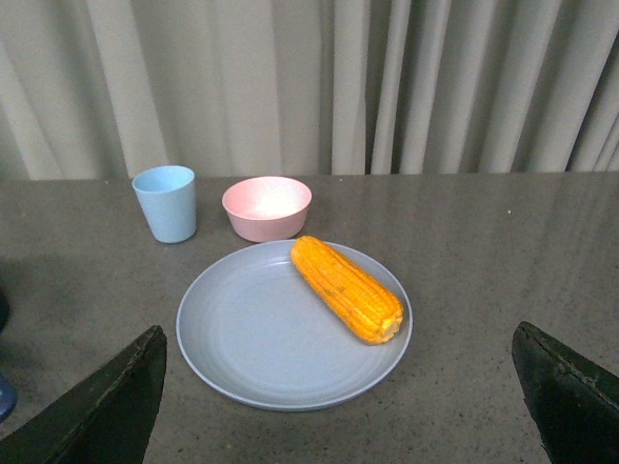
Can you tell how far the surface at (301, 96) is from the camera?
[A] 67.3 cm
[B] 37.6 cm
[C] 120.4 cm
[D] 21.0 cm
A
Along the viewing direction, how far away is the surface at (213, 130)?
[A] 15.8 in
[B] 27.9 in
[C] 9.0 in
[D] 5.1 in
B
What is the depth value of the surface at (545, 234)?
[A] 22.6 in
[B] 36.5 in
A
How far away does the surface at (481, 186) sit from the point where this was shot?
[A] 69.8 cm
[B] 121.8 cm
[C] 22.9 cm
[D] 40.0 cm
A
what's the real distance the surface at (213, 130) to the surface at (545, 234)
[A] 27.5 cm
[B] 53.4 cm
B
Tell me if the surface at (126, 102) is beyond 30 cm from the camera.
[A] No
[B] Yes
B
